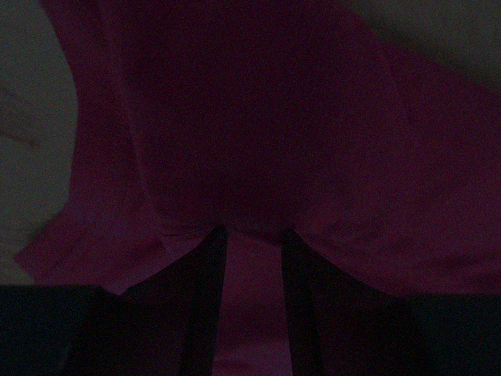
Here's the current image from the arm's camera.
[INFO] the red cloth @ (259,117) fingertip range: 2.4 in
